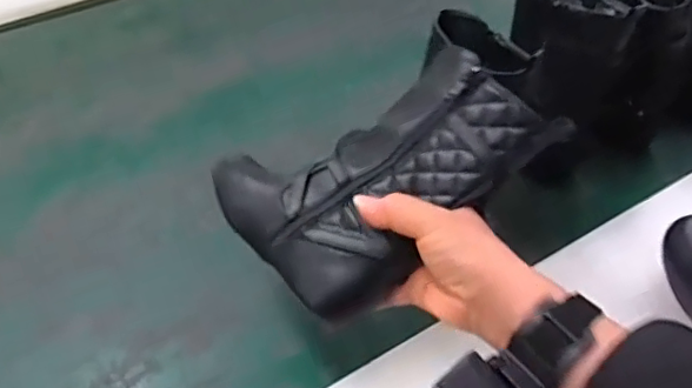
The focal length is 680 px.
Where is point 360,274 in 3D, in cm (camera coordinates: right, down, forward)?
(1.0, 5.4, 45.2)

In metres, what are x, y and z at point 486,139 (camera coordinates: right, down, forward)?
(0.093, -0.036, 0.446)

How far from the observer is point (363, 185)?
467 mm

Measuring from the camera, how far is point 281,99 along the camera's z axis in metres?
0.822

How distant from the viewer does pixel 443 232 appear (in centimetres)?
41.7

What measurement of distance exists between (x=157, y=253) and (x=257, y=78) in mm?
299

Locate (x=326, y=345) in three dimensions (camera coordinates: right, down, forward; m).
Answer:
(-0.016, 0.122, 0.545)

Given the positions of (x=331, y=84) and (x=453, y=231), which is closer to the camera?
(x=453, y=231)

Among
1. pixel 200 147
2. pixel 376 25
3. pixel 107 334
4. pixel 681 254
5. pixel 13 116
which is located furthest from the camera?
pixel 376 25

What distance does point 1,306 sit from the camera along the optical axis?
62.7 cm

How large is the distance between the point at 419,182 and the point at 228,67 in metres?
0.525

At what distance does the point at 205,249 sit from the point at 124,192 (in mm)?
143

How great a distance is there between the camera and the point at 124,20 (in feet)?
3.406

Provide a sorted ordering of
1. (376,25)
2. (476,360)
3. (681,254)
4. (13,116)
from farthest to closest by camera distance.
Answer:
(376,25) → (13,116) → (681,254) → (476,360)

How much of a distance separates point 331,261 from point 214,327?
6.97 inches

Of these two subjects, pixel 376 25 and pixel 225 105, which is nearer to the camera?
pixel 225 105

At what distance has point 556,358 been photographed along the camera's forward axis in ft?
1.216

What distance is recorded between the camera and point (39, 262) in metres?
0.667

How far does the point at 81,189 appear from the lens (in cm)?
74.6

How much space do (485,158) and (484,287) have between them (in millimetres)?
87

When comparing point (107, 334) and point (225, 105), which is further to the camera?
point (225, 105)

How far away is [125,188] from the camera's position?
0.733 m

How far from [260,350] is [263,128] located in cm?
29.6
